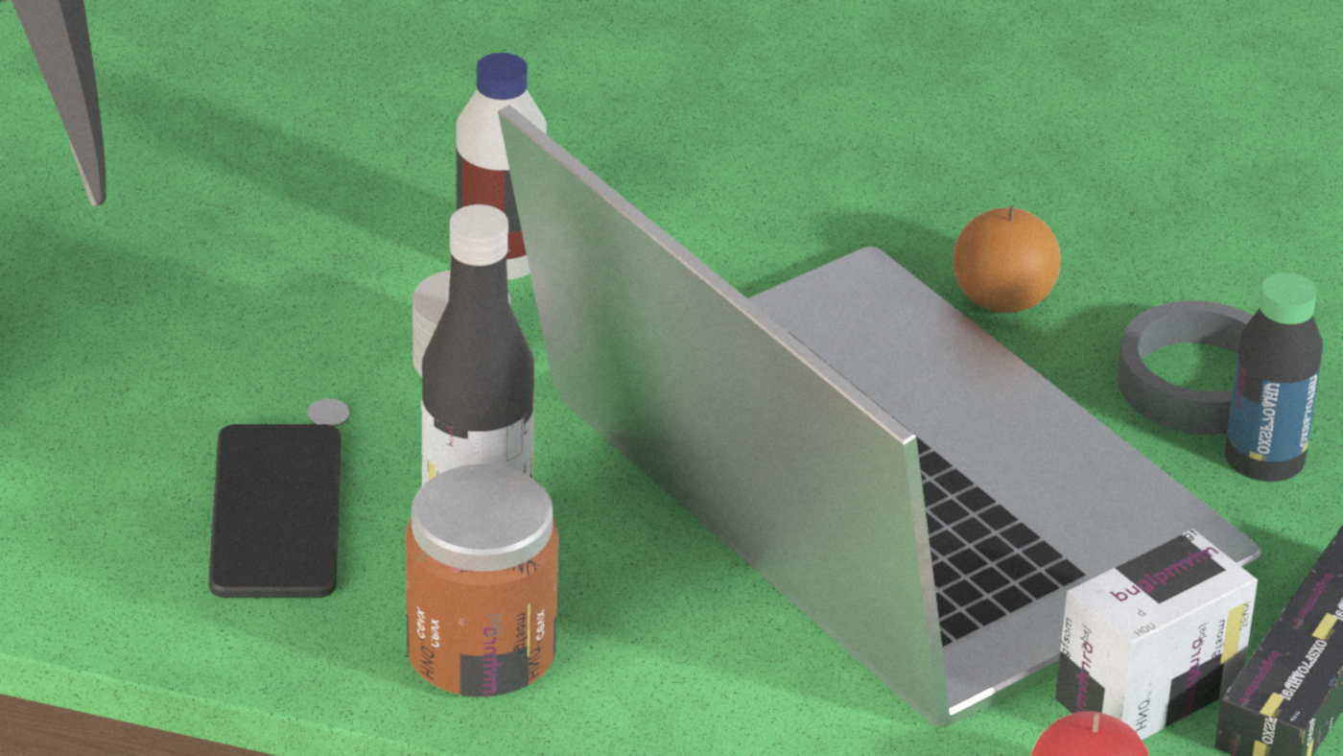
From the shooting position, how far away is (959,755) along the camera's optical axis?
2357 mm

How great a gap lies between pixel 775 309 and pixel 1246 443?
11.55 inches

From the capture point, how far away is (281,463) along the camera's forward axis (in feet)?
8.252

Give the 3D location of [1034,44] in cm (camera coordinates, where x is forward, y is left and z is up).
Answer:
(288.2, -23.3, 21.4)

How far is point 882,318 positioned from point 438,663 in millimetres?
406

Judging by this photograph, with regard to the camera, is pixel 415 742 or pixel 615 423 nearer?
pixel 415 742

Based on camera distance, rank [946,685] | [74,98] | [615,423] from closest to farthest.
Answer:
1. [74,98]
2. [946,685]
3. [615,423]

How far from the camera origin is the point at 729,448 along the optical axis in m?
2.405

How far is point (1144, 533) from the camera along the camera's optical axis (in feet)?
8.152

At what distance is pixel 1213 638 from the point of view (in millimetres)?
2361

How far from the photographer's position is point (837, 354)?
2.603 metres

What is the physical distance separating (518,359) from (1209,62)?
0.689 meters

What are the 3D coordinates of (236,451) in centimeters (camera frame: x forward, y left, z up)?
(252.3, 24.5, -4.1)

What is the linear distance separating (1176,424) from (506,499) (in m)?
0.441

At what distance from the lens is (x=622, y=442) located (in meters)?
2.534

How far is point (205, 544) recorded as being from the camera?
2472mm
